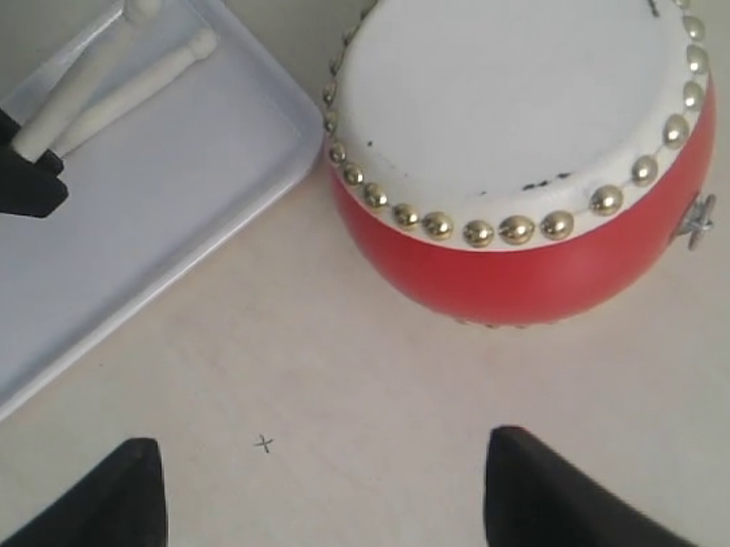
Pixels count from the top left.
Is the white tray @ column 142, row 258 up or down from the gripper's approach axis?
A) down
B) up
A
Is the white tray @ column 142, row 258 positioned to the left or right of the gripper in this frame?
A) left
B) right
A
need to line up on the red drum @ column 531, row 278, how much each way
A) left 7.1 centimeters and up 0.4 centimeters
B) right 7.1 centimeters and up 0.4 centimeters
B
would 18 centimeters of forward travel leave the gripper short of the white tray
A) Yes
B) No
A
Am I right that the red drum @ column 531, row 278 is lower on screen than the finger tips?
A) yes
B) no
B
